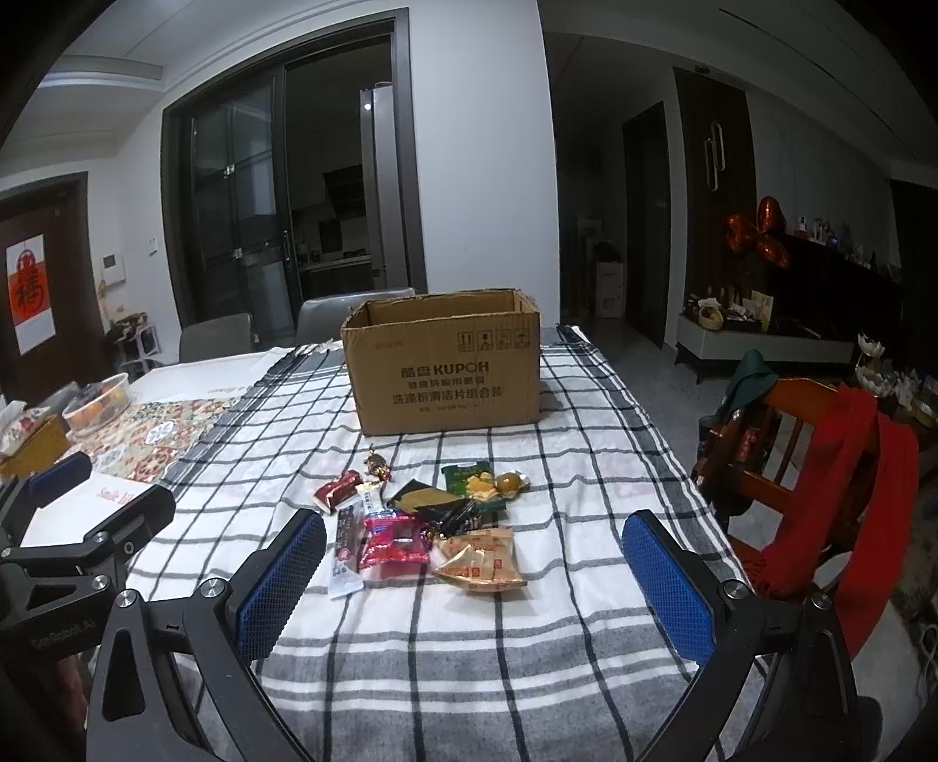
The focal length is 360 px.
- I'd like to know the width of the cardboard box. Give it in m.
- The cardboard box measures 0.232 m across.
